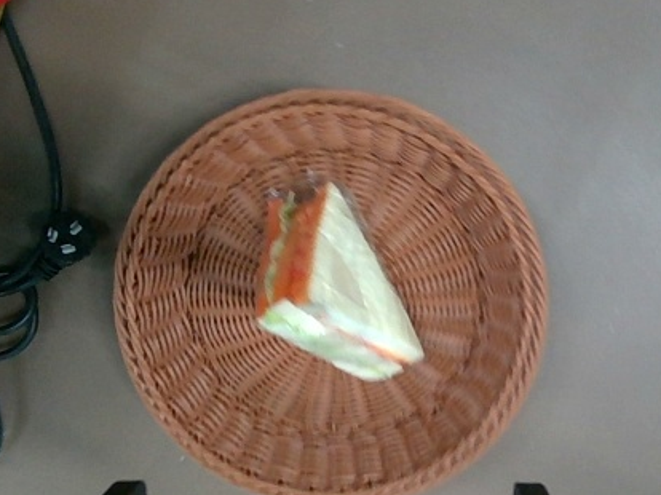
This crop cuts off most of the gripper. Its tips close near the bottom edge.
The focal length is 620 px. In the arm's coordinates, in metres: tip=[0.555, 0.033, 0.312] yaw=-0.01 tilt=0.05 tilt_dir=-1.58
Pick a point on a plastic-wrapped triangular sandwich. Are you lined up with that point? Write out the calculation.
Plastic-wrapped triangular sandwich: pixel (329, 299)
Going straight down, the gripper lands at: (358, 304)
Gap right in the picture ≈ -0.015 m
Gap up in the picture ≈ 0.008 m
Picture right, in the arm's axes = (cos(yaw), sin(yaw)) = (cos(-0.01), sin(-0.01)) = (1.000, -0.010)
Picture up, in the arm's axes = (-sin(yaw), cos(yaw)) = (0.010, 1.000)
Move = gap right × picture right + gap up × picture up = -0.015 × (1.000, -0.010) + 0.008 × (0.010, 1.000) = (-0.015, 0.008) m
New position = tip + move = (0.555, 0.033) + (-0.015, 0.008) = (0.540, 0.041) m
Distance to move = √((-0.015)² + 0.008²) = 0.017 m
Lined up (within 0.02 m)? 0.017 < 0.02, so yes
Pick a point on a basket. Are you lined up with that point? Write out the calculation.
Basket: pixel (300, 431)
Going straight down, the gripper lands at: (358, 304)
Gap right in the picture ≈ -0.049 m
Gap up in the picture ≈ -0.122 m
Picture right, in the arm's axes = (cos(yaw), sin(yaw)) = (cos(-0.01), sin(-0.01)) = (1.000, -0.010)
Picture up, in the arm's axes = (-sin(yaw), cos(yaw)) = (0.010, 1.000)
Move = gap right × picture right + gap up × picture up = -0.049 × (1.000, -0.010) + (-0.122) × (0.010, 1.000) = (-0.050, -0.122) m
New position = tip + move = (0.555, 0.033) + (-0.050, -0.122) = (0.505, -0.089) m
Distance to move = √((-0.050)² + (-0.122)²) = 0.132 m
Lined up (within 0.02 m)? 0.132 ≥ 0.02, so no
